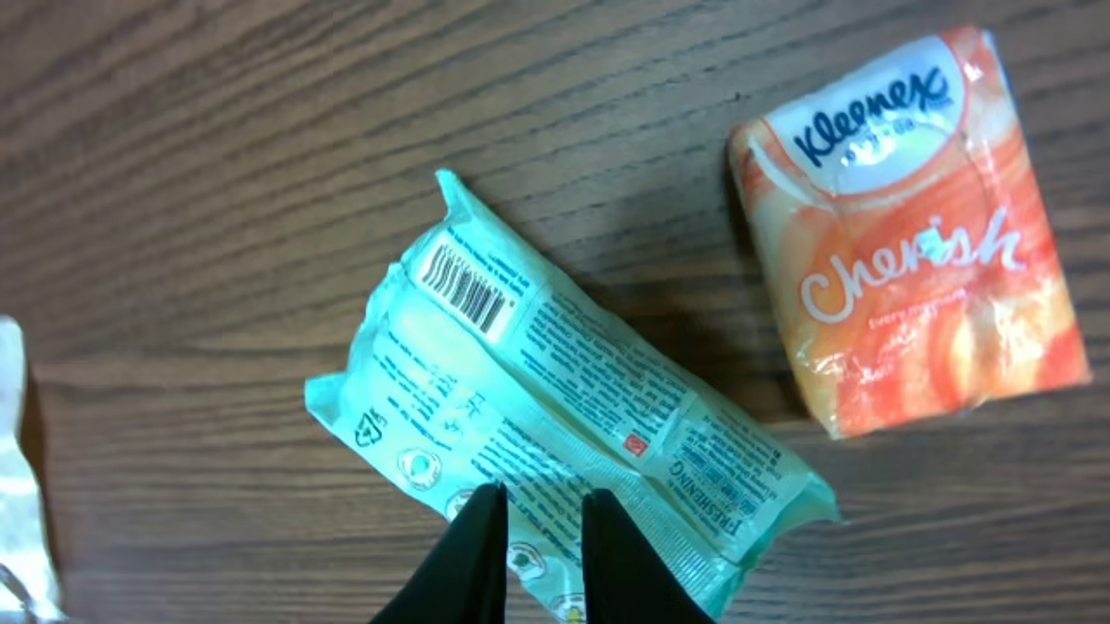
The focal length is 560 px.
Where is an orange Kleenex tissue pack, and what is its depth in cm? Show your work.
Position in the image: (885, 172)
Edge pixels: (854, 72), (953, 412)
Apparent size = √((953 − 854)² + (412 − 72)²) = 354 px
True size ≈ 7.4 cm
Depth = focal length × true size ÷ apparent size = 560 × 7.4 ÷ 354 = 11.7 cm
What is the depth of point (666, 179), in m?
0.15
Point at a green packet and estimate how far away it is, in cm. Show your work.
Position in the image: (503, 387)
Edge pixels: (376, 290), (738, 587)
Apparent size = √((738 − 376)² + (587 − 290)²) = 468 px
True size ≈ 12.1 cm
Depth = focal length × true size ÷ apparent size = 560 × 12.1 ÷ 468 = 14.5 cm
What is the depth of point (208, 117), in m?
0.18
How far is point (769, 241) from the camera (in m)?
0.12
